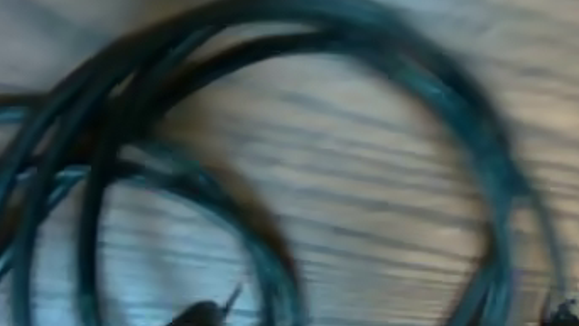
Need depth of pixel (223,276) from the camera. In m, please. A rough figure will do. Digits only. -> 0.14
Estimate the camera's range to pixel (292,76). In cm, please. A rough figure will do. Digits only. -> 13
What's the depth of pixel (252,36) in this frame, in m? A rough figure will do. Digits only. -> 0.13
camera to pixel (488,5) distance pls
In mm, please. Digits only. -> 131
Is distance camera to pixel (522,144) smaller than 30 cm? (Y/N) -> Y.
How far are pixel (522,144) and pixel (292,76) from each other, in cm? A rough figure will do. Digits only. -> 7
